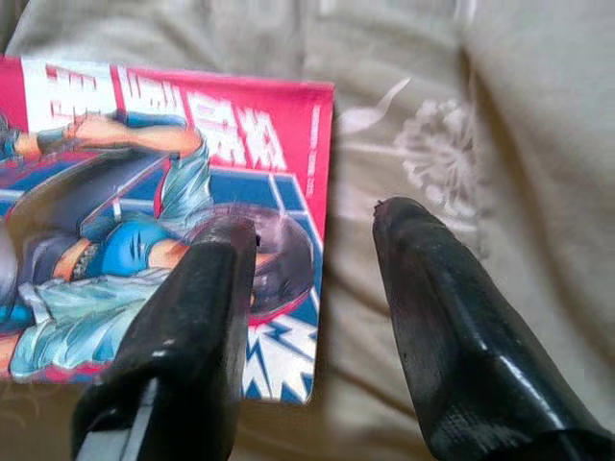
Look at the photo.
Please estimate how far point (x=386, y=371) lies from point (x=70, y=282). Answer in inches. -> approx. 5.6in
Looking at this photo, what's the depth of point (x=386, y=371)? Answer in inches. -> approx. 6.5in
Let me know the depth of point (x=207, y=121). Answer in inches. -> approx. 7.5in
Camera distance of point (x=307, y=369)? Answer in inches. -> approx. 6.4in
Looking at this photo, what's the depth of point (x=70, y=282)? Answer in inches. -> approx. 6.7in
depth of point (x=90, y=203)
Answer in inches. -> approx. 7.0in
